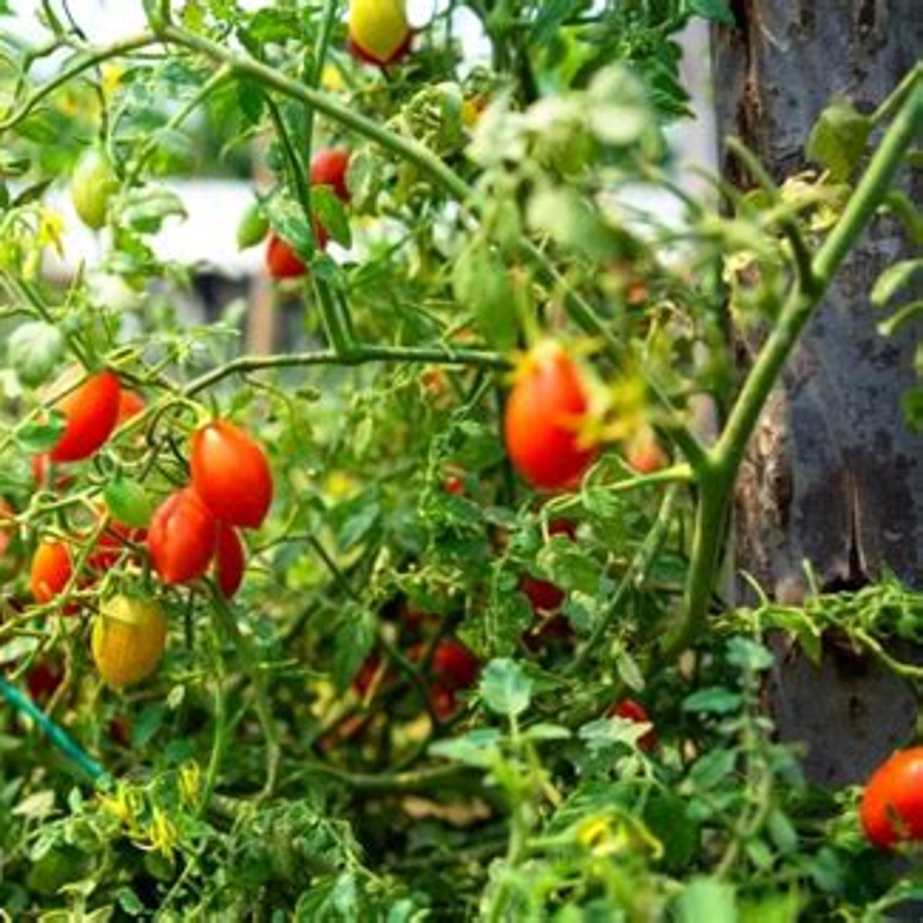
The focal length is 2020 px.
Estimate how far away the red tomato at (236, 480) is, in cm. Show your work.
Endpoints: (230, 422), (230, 525)
True span ≈ 4.3 cm
Span in the image = 525 − 422 = 103 px
Depth = focal length × true span ÷ span in the image = 2020 × 4.3 ÷ 103 = 84.3 cm
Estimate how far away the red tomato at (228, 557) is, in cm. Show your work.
Endpoints: (230, 526), (230, 597)
True span ≈ 3.3 cm
Span in the image = 597 − 526 = 71 px
Depth = focal length × true span ÷ span in the image = 2020 × 3.3 ÷ 71 = 93.9 cm
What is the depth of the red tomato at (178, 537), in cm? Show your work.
Endpoints: (182, 488), (182, 584)
True span ≈ 4.1 cm
Span in the image = 584 − 488 = 96 px
Depth = focal length × true span ÷ span in the image = 2020 × 4.1 ÷ 96 = 86.3 cm
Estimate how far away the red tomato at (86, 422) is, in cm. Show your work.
Endpoints: (99, 371), (78, 461)
True span ≈ 4.0 cm
Span in the image = √((99 − 78)² + (461 − 371)²) = 92 px
Depth = focal length × true span ÷ span in the image = 2020 × 4.0 ÷ 92 = 87.8 cm
